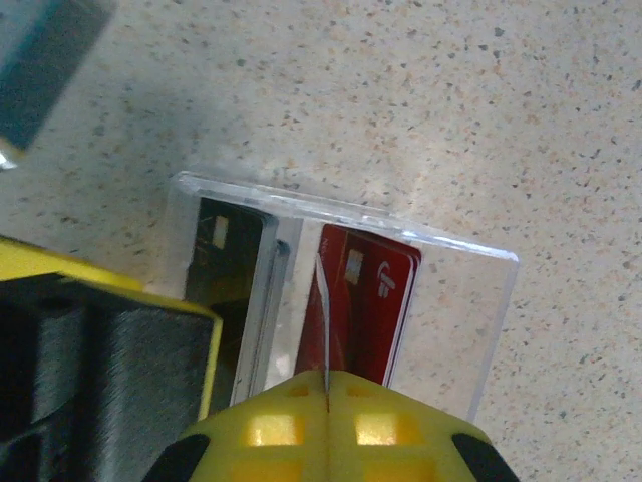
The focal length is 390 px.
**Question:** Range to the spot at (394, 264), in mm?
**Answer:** 115 millimeters

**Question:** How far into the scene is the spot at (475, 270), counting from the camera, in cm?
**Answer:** 18.6 centimeters

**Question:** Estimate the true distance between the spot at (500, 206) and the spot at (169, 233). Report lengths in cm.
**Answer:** 14.9 centimeters

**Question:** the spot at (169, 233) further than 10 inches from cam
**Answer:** no

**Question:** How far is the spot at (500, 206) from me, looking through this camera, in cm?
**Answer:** 18.1 centimeters

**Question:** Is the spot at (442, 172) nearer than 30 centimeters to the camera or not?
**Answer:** yes

